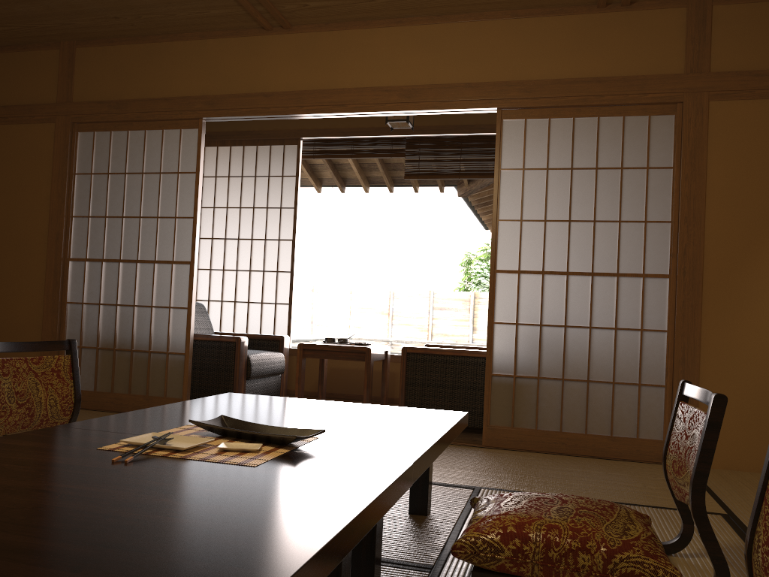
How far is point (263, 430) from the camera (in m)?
1.72
